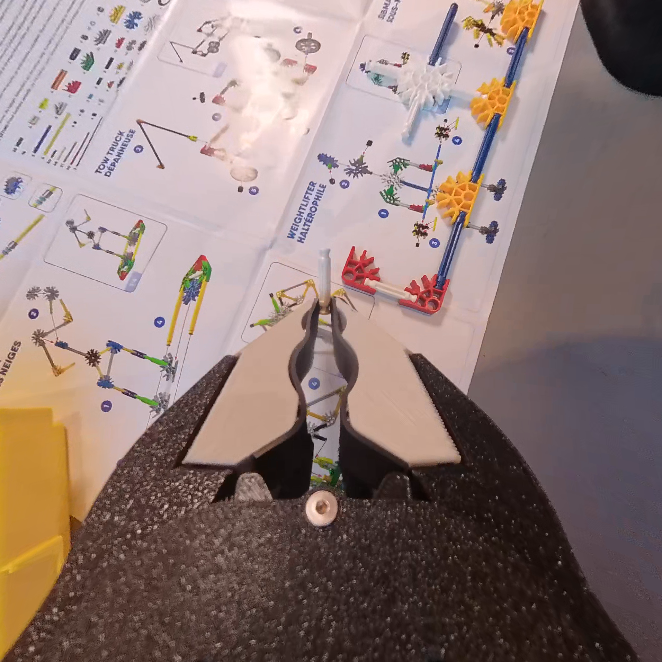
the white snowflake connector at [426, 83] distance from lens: 7.6 inches
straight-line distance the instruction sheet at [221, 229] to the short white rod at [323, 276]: 3.7 inches
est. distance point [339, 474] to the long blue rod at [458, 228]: 6.5 inches
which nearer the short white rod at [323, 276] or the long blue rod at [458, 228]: The short white rod
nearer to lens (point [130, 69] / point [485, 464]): Point [485, 464]
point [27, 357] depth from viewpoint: 6.8 inches
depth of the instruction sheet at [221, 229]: 7.3 inches
